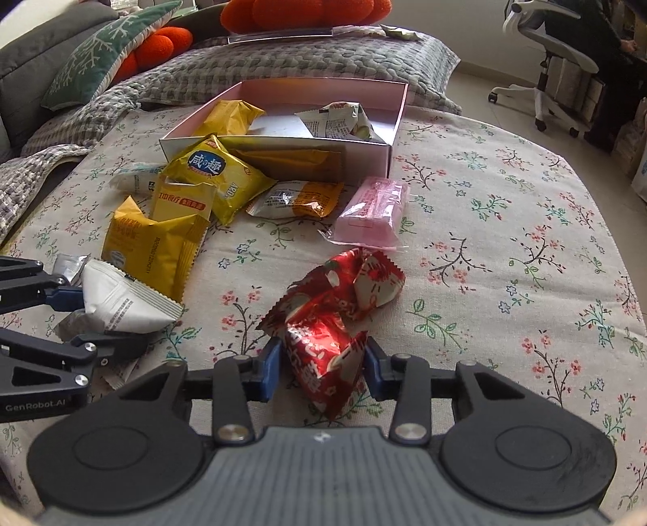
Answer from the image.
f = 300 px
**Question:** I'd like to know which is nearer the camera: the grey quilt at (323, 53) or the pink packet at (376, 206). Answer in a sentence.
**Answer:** The nearer to the camera, of the grey quilt at (323, 53) and the pink packet at (376, 206), is the pink packet.

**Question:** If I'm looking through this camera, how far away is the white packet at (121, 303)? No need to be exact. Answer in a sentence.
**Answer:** The camera sees the white packet at (121, 303) at a depth of 148 millimetres.

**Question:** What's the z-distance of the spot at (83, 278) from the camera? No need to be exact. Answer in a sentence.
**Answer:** The estimated depth of the spot at (83, 278) from the camera is 144 millimetres.

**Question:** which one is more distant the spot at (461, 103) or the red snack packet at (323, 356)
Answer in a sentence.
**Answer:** Of the spot at (461, 103) and the red snack packet at (323, 356), the one sitting further away is the spot at (461, 103).

